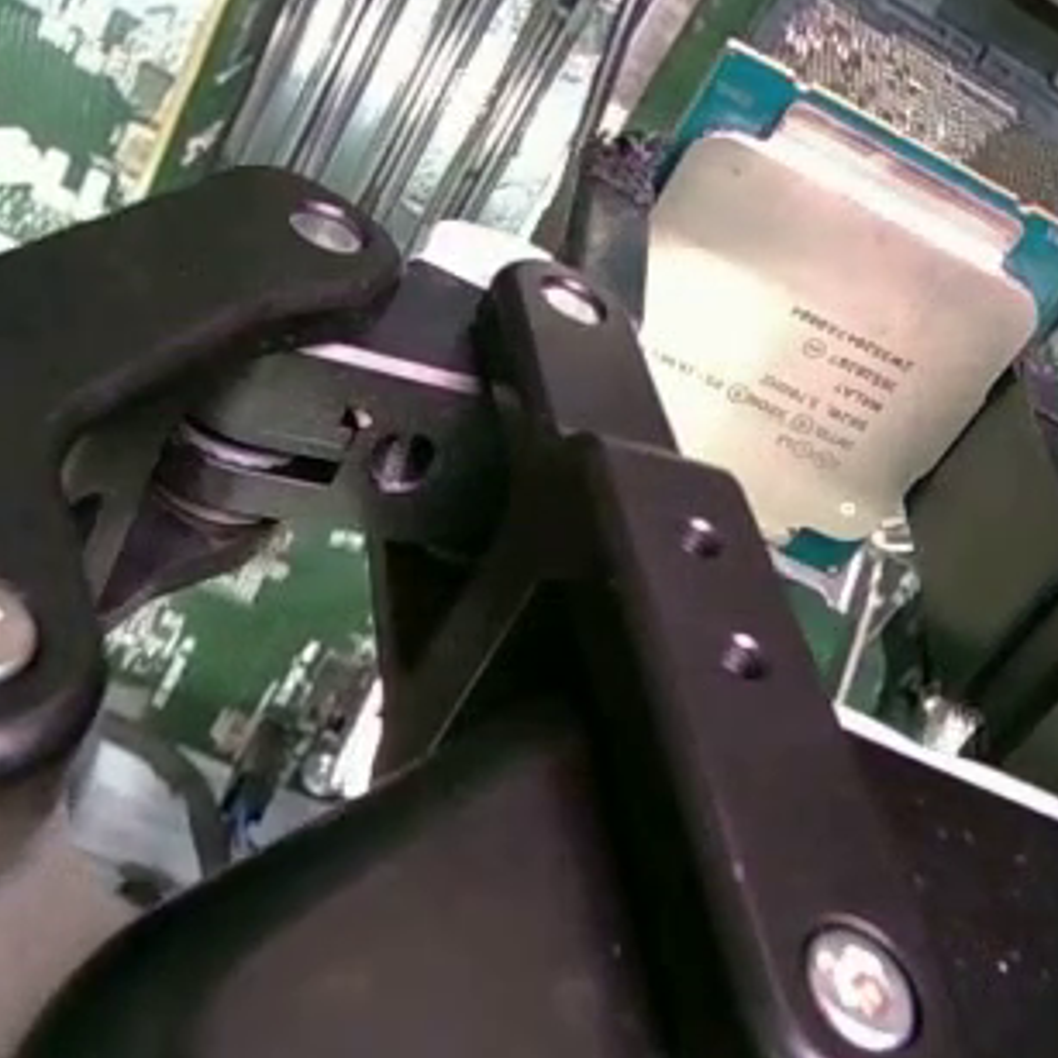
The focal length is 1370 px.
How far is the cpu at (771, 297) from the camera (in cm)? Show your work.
Real size ~ 4.2 cm
Edges: (648, 227), (974, 413)
Size in the image = sqrt((974 - 648)**2 + (413 - 227)**2) = 375 px
Depth = focal length * real size / size in the image = 1370 * 4.2 / 375 = 15.3 cm
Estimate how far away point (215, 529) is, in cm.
10.0
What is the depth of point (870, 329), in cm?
14.6
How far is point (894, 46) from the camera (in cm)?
16.8
